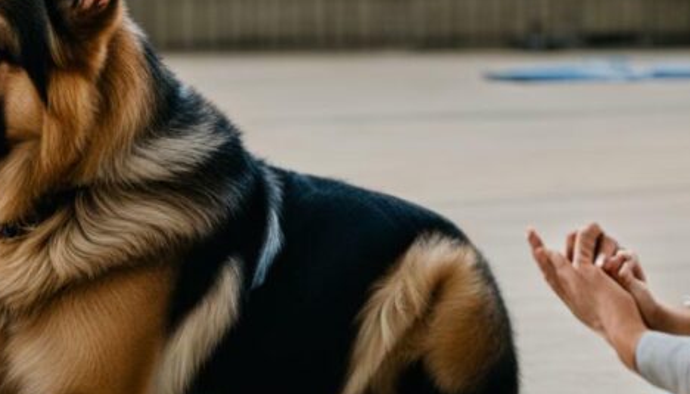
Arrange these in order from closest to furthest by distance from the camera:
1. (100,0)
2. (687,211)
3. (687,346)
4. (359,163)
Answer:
(687,346), (100,0), (687,211), (359,163)

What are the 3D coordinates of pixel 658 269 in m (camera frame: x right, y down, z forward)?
(0.87, 0.20, 4.95)

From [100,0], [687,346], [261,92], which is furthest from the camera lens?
[261,92]

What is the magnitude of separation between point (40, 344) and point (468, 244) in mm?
837

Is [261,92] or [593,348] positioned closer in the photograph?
[593,348]

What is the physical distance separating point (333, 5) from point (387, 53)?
2.18 ft

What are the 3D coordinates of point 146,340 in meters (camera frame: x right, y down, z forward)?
(-0.32, 0.23, 2.93)

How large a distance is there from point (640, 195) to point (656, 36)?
901 centimetres

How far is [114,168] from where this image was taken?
299 cm

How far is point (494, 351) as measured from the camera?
3.28m

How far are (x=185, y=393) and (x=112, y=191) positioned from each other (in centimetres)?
36

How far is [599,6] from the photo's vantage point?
1504 centimetres

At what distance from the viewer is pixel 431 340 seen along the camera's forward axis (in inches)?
127

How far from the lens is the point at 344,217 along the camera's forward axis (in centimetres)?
322

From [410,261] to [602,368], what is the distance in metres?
0.80

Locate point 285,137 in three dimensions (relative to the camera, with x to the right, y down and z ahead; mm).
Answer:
(-266, -264, 8033)

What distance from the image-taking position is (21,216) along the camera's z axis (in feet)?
9.73

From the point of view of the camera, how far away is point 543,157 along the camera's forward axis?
24.7 feet

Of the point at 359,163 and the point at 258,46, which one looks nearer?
the point at 359,163

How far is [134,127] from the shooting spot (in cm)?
301

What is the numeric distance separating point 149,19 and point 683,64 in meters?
4.07

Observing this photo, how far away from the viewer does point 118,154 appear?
2997 mm

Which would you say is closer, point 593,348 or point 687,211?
point 593,348
